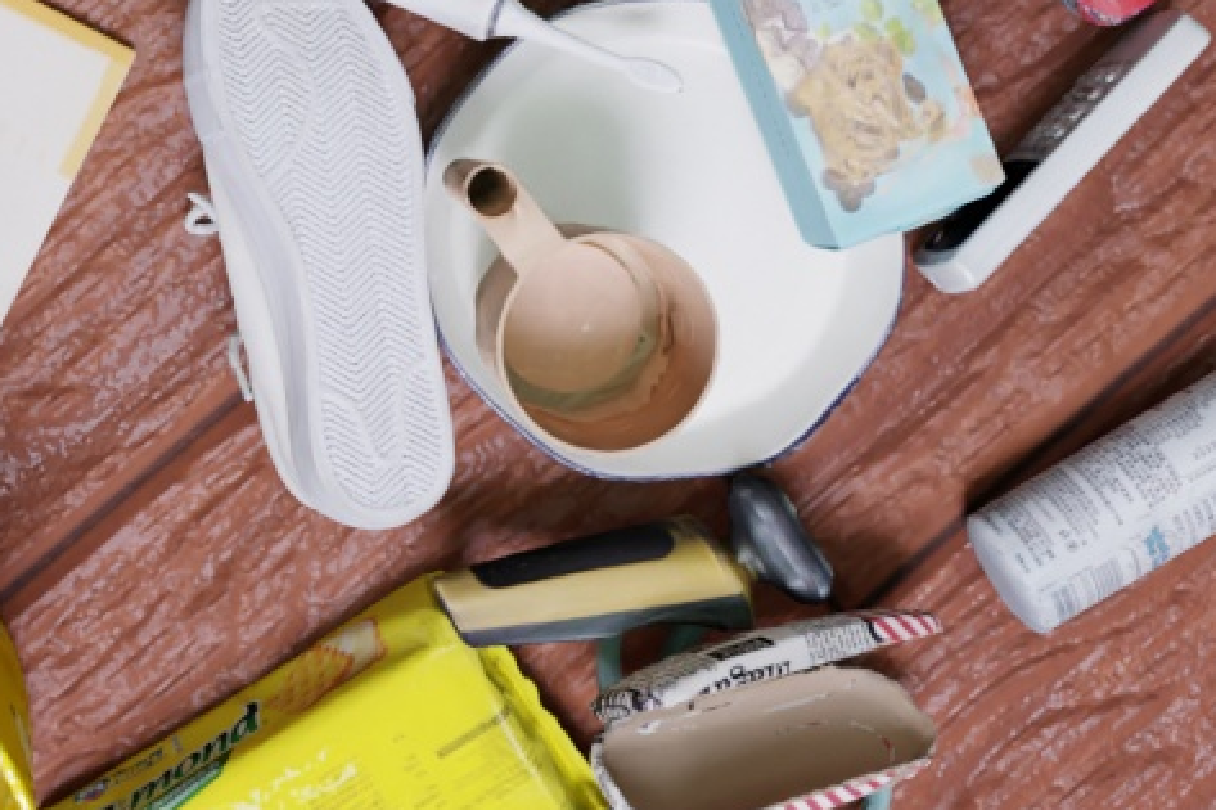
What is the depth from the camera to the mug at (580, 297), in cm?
91.7
